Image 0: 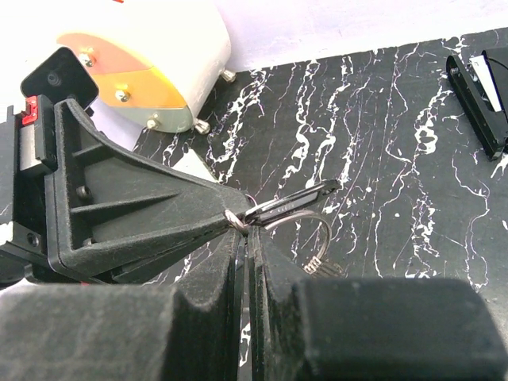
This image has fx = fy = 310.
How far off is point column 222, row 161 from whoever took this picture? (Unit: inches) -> 21.3 inches
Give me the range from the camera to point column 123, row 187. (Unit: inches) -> 6.2 inches
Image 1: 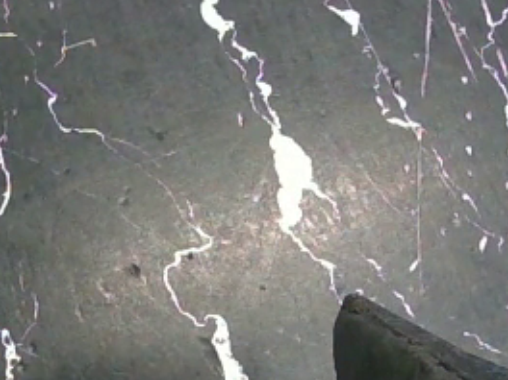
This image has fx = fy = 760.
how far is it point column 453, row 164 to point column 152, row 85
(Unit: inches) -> 3.6 inches
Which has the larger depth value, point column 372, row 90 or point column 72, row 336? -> Point column 372, row 90
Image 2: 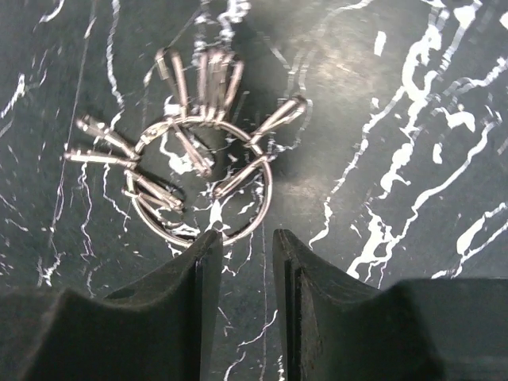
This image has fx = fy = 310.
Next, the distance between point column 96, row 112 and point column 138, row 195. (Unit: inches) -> 2.0 inches
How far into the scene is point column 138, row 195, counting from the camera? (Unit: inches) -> 7.3 inches
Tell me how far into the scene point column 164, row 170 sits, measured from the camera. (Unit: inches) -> 7.1 inches
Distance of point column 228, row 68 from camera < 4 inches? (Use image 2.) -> No
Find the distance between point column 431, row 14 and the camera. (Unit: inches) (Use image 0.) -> 17.4 inches
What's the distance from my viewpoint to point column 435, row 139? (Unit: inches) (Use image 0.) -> 15.3 inches
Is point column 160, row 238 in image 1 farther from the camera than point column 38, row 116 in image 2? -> Yes
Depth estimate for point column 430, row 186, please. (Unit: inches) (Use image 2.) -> 7.1 inches
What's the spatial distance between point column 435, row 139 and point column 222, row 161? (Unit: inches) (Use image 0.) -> 12.7 inches
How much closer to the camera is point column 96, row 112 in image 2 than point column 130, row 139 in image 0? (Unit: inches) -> 20.6 inches
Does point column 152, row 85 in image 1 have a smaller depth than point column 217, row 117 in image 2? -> No
